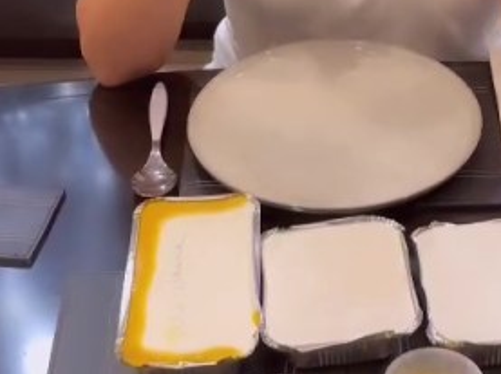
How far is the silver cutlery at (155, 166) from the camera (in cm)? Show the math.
Edge pixels: (157, 82), (157, 198)
Physical size ≈ 10.6 cm
Size in the image = 198 − 82 = 116 px
Focal length ≈ 1350 px
Depth = focal length × physical size ÷ size in the image = 1350 × 10.6 ÷ 116 = 123.4 cm
